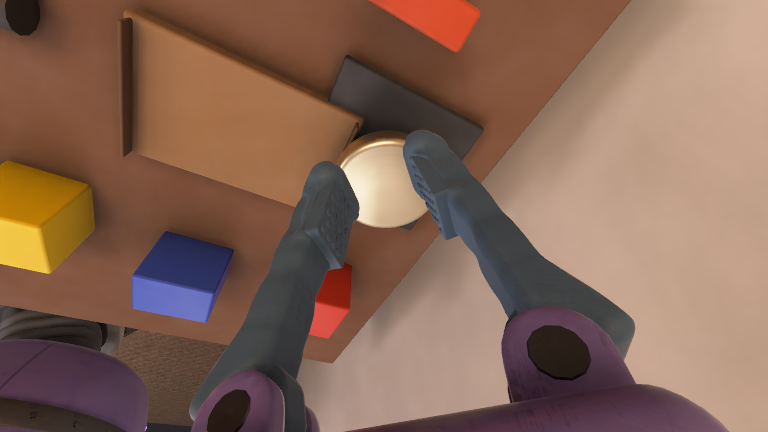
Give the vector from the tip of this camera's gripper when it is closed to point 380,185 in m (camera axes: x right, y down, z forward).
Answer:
(0.000, -0.001, 0.050)

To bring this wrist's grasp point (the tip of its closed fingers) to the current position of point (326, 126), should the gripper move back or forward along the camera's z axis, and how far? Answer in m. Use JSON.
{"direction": "forward", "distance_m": 0.057}

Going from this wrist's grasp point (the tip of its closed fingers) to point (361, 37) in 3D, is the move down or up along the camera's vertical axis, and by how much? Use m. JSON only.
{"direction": "up", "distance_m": 0.083}

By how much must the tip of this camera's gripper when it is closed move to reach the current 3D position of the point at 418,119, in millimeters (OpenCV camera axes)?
(24, -44, 61)

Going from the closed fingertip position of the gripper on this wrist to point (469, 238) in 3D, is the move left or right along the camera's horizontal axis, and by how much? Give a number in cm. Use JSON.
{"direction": "right", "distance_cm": 2.8}

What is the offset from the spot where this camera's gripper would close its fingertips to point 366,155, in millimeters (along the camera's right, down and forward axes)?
(-8, -16, 37)

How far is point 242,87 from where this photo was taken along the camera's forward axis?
0.17 metres

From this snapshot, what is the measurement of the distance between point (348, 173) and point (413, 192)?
0.04 metres

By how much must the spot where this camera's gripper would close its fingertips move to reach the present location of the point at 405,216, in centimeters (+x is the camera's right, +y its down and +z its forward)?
(1.6, 1.8, 6.6)

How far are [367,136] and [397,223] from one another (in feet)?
0.20

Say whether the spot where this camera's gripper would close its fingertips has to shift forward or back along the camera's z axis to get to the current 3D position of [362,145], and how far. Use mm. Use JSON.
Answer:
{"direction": "forward", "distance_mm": 35}

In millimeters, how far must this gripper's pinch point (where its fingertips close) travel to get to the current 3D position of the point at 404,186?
53

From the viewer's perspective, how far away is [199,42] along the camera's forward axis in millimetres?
162

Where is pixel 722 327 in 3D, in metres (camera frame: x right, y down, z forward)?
(0.145, 0.048, 0.132)

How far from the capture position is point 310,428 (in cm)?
7.3

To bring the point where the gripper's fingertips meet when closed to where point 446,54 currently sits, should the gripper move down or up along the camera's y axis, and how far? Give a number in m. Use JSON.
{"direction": "up", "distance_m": 0.077}

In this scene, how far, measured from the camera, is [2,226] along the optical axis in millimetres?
184

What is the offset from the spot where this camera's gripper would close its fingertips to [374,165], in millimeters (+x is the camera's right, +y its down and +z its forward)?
(-3, -11, 41)

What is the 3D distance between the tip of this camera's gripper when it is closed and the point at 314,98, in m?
0.08

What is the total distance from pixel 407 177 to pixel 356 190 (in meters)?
0.03
